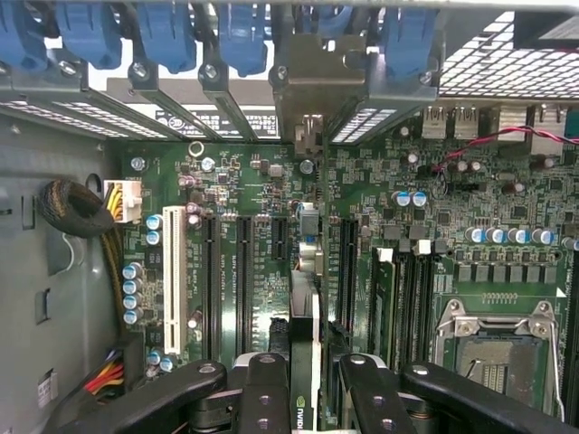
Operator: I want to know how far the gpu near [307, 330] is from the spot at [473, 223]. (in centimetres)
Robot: 13.9
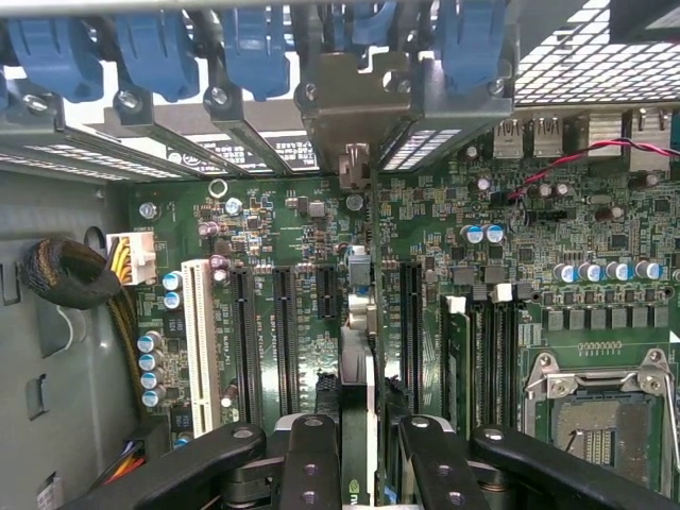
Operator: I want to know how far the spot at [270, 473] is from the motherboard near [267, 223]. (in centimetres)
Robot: 13.1
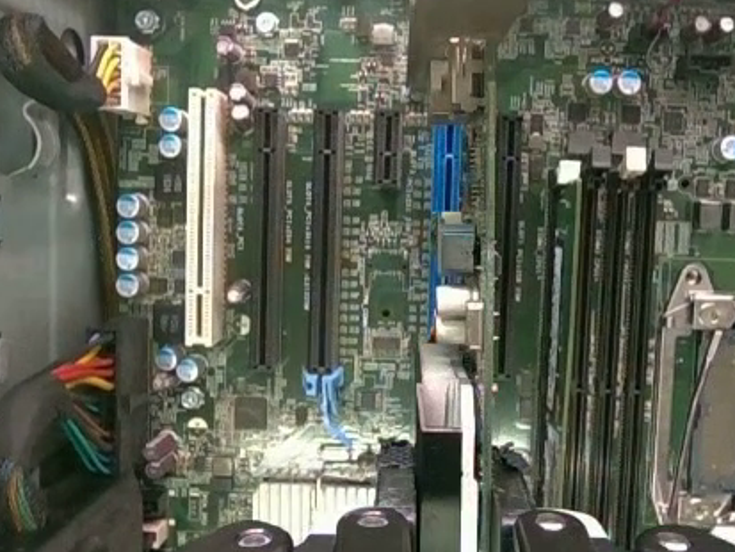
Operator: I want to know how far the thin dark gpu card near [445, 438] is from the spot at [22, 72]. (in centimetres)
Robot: 14.3
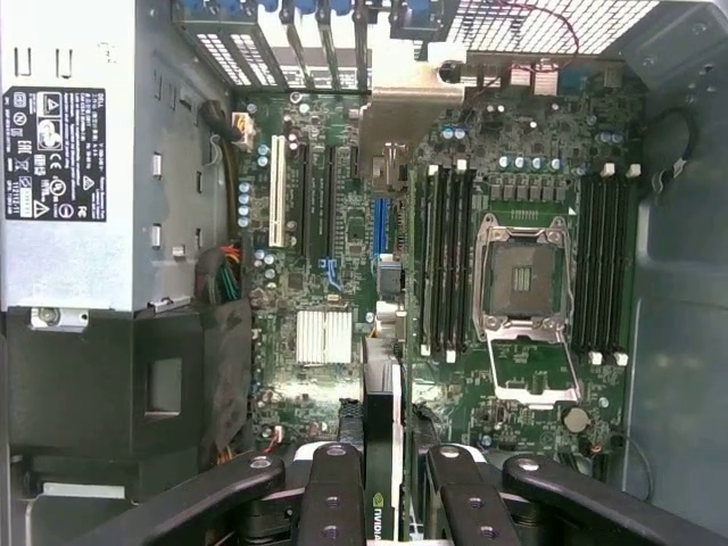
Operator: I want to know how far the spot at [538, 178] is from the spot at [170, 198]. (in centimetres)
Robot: 27.3
